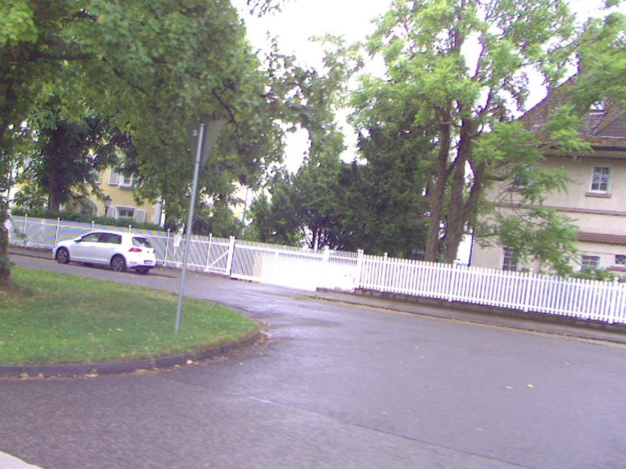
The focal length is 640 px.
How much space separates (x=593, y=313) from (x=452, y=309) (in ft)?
13.7

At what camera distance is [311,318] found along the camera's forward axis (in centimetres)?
1392

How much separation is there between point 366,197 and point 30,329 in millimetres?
23295

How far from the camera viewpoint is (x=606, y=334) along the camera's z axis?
68.4 ft

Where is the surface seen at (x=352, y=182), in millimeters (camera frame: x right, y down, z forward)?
(1731, -2375, 31293)

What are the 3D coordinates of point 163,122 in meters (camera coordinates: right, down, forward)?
(-2.92, -2.11, 12.21)

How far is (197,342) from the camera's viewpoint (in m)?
8.71

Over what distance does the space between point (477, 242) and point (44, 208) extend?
2322cm

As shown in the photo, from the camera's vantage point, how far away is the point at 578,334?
19.7 meters

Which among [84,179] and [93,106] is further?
[84,179]

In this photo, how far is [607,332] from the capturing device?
21.9 m

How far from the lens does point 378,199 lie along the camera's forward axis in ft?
101

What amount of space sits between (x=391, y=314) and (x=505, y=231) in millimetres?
8223

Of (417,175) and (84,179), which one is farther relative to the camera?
(84,179)

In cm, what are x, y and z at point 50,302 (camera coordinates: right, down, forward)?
(-435, 109, 1002)

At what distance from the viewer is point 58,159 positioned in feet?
103

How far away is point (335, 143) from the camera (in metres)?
9.68

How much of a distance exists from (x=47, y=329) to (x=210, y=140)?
3428mm

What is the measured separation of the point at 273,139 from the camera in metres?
10.8

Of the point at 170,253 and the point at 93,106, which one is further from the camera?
the point at 170,253

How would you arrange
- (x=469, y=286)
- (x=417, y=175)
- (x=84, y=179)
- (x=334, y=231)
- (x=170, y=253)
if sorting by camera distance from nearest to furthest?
(x=469, y=286), (x=170, y=253), (x=417, y=175), (x=84, y=179), (x=334, y=231)

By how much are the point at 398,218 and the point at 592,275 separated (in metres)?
8.57

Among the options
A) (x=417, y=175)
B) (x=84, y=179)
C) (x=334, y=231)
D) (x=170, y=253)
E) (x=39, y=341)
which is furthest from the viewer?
(x=334, y=231)
